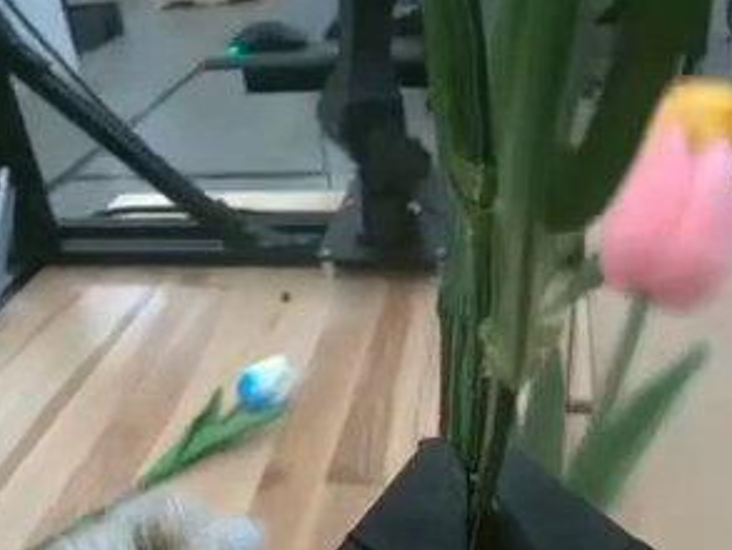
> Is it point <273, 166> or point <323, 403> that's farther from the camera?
In terms of distance to the camera, between point <273, 166> and point <323, 403> the larger belongs to point <273, 166>.
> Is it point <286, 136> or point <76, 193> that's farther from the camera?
In terms of distance to the camera, between point <286, 136> and point <76, 193> the larger belongs to point <286, 136>.
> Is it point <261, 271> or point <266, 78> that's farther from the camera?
In terms of distance to the camera, between point <261, 271> and point <266, 78> the larger belongs to point <266, 78>.
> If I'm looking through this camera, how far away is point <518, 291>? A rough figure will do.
The camera is separated from point <518, 291> by 86 millimetres.
